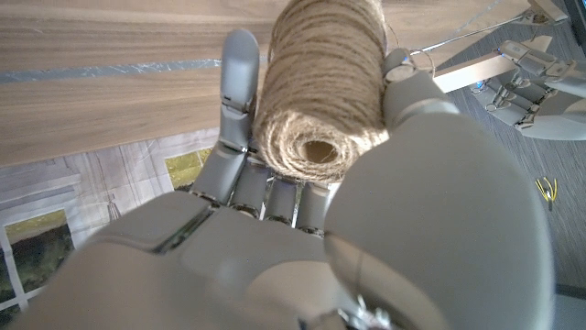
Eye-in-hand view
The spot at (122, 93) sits 0.31 meters from the camera.
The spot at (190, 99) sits 0.39 meters from the camera.
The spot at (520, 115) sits 0.29 meters from the camera.
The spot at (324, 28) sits 0.09 meters from the camera.
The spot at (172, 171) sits 0.50 meters from the camera.
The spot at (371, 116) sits 0.08 meters from the camera.
